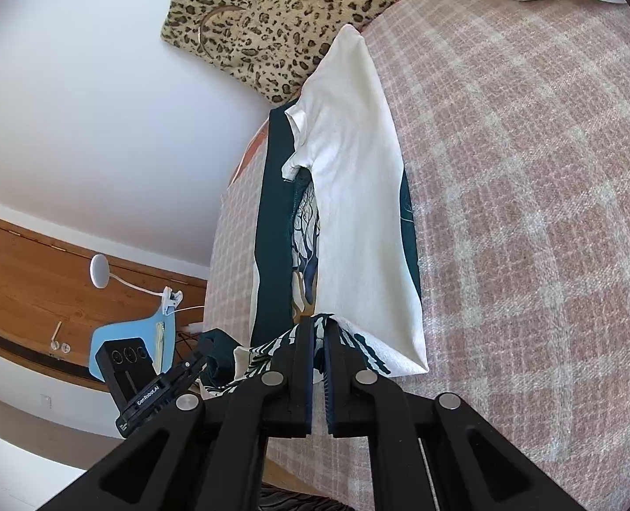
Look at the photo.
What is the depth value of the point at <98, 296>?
Approximately 1222 mm

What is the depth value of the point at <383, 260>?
Approximately 198 mm

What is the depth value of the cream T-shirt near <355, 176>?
Approximately 245 mm

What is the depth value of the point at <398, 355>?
Approximately 154 mm

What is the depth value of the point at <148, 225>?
Approximately 1310 mm

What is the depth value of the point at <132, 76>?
Approximately 477 mm

